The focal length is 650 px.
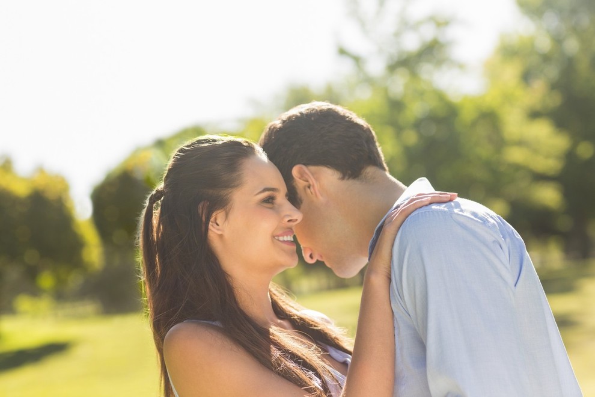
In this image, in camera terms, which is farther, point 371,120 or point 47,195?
point 371,120

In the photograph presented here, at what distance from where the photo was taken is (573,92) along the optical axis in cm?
3881

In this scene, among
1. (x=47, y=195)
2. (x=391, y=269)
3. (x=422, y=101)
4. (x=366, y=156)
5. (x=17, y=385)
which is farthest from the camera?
(x=422, y=101)

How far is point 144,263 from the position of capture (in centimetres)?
355

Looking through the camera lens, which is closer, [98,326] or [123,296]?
[98,326]

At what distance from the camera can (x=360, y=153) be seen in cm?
336

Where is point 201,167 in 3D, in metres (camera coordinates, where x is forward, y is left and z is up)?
(3.40, 0.51, 0.16)

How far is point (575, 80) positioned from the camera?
3872 cm

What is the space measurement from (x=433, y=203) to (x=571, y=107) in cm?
4020

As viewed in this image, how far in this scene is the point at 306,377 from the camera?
124 inches

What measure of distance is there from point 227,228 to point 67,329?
83.8ft

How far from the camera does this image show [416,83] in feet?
95.7

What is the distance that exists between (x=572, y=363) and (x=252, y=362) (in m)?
13.0

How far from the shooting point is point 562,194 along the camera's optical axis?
3919 centimetres

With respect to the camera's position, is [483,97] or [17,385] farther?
[483,97]

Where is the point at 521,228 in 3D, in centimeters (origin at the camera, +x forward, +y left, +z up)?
(4094, -1413, -192)

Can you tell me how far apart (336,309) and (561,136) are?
1994cm

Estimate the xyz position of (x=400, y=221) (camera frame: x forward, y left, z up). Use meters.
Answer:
(2.57, -0.41, -0.09)

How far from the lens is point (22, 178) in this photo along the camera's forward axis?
81.0ft

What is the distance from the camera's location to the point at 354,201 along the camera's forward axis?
330 cm

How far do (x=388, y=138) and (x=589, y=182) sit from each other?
696 inches

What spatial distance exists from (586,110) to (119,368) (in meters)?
32.5

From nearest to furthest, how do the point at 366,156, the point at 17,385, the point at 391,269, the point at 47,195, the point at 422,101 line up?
the point at 391,269, the point at 366,156, the point at 17,385, the point at 47,195, the point at 422,101
